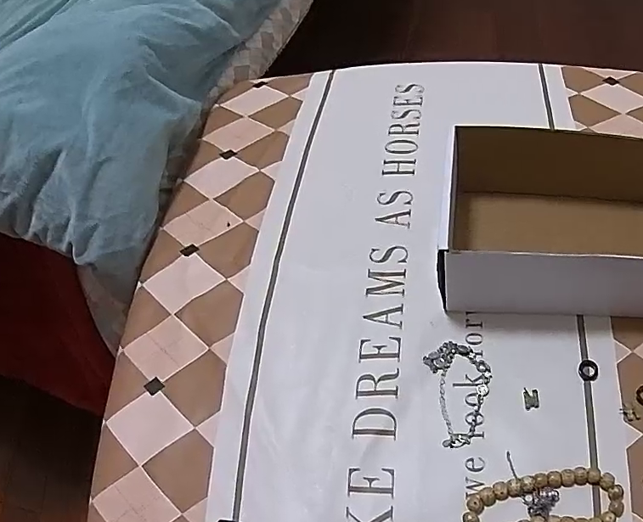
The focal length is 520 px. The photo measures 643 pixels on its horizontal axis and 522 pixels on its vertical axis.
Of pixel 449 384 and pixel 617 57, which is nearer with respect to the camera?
pixel 449 384

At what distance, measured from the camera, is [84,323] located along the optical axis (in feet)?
1.678

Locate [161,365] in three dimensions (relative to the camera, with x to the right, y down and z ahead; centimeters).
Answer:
(-12.2, 7.1, 37.3)

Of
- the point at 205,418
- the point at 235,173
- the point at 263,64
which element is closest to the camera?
the point at 205,418

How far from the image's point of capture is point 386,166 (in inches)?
17.38

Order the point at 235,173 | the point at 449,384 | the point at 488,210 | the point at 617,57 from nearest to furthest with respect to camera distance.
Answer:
the point at 449,384 < the point at 488,210 < the point at 235,173 < the point at 617,57

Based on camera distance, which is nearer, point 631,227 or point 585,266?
point 585,266

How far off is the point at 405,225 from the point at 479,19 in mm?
1302

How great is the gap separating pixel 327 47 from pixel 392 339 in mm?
1277

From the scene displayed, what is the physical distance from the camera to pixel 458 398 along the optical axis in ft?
1.001

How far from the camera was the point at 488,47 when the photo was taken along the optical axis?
51.44 inches

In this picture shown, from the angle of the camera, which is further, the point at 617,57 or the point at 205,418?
the point at 617,57

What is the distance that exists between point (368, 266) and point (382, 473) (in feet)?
0.497

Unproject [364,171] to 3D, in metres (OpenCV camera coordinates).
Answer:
(0.034, -0.077, 0.444)

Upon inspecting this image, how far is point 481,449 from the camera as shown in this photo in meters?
0.282

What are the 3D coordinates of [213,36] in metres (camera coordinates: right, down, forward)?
(-0.133, -0.253, 0.545)

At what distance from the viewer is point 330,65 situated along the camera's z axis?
135.9 cm

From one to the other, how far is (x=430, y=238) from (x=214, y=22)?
0.370 metres

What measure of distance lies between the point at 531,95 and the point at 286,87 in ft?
0.834

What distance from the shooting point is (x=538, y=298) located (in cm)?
31.0

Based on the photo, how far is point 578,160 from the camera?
350 millimetres

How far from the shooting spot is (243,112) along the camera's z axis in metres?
0.541

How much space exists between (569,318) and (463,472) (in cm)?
12.9
